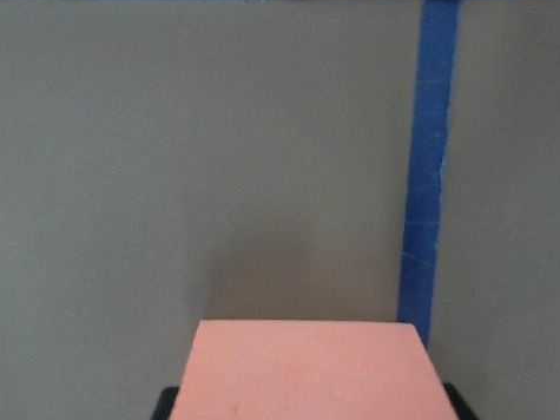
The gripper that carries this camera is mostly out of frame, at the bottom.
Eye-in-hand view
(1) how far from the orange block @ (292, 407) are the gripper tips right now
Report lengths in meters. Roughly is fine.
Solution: Something like 0.05 m.
